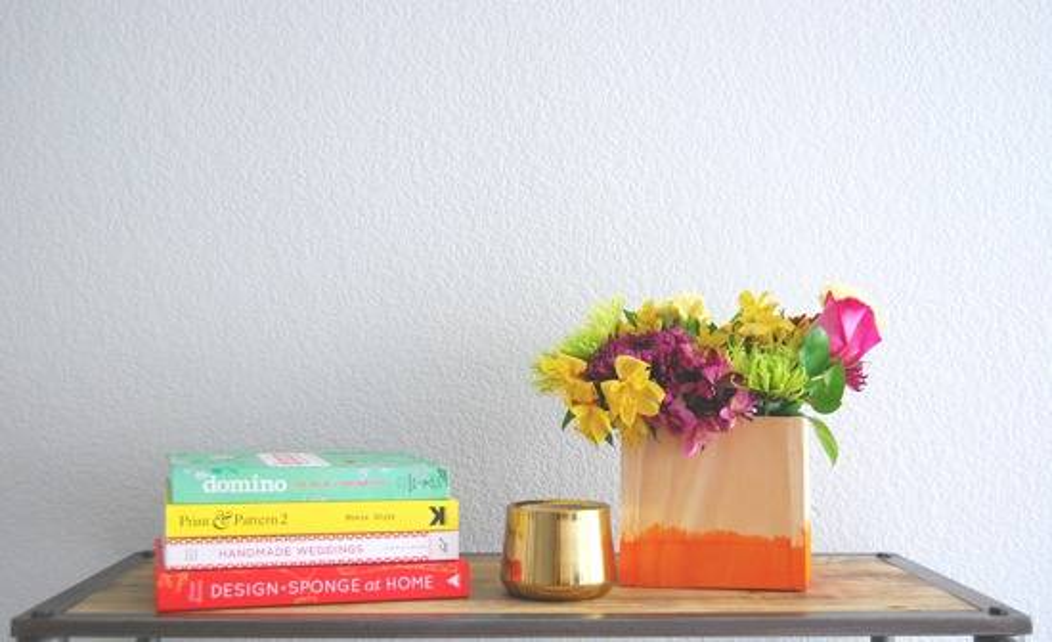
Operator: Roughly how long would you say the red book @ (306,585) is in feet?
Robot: 0.9 feet
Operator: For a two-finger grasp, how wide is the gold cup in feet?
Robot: 0.3 feet
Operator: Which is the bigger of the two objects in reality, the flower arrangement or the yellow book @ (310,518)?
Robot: the flower arrangement
